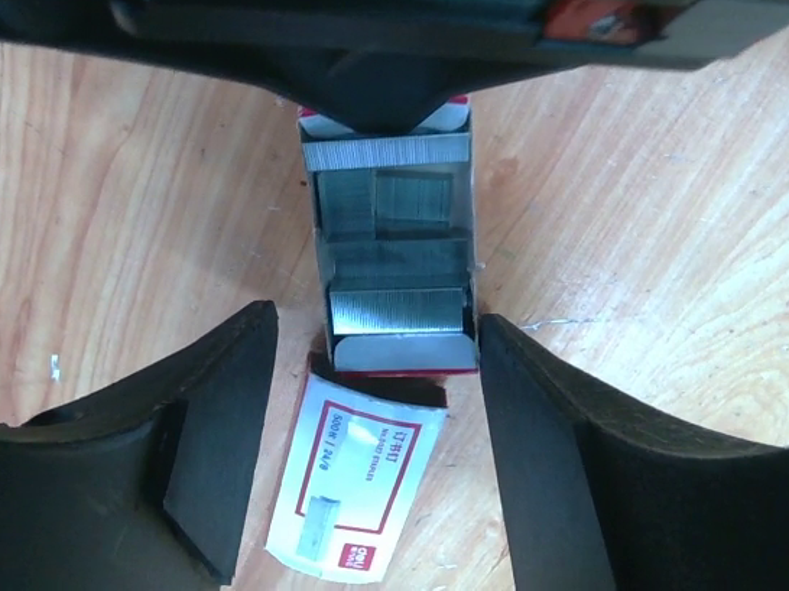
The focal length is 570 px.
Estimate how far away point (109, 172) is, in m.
0.147
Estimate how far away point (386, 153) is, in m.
0.122
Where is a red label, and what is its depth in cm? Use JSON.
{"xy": [357, 555], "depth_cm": 16.9}
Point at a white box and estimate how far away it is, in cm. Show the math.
Location: (360, 453)
Endpoints: (288, 461), (415, 493)
Apparent size = sqrt((415 - 288)^2 + (493 - 461)^2) = 131 px
True size: about 3.7 cm
Depth = focal length * true size / apparent size = 570 * 3.7 / 131 = 16.1 cm
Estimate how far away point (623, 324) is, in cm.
14.9
